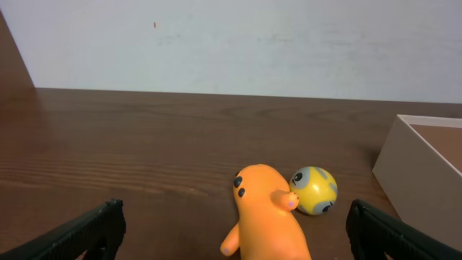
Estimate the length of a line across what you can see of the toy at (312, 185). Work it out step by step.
True size ≈ 5.8 cm
Edge pixels: (304, 167), (324, 212)
Size in the image = √((324 − 304)² + (212 − 167)²) = 49 px
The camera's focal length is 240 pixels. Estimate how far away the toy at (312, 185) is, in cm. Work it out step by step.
Depth = focal length × true size ÷ size in the image = 240 × 5.8 ÷ 49 = 28.4 cm
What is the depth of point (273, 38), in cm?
53.7
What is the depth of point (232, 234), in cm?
24.2
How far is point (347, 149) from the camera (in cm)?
42.1
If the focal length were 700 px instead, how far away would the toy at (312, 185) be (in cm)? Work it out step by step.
Depth = focal length × true size ÷ size in the image = 700 × 5.8 ÷ 49 = 82.9 cm
